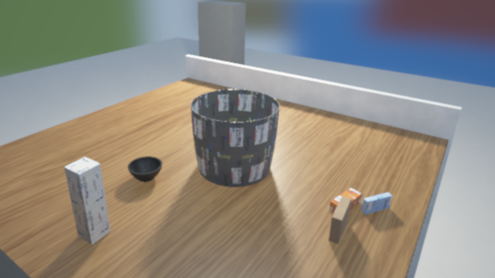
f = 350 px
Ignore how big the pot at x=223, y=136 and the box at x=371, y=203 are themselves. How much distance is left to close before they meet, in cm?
24 cm

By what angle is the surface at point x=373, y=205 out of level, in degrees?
89 degrees

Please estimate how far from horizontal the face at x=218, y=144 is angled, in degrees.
87 degrees

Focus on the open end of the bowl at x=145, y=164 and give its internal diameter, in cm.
8 cm

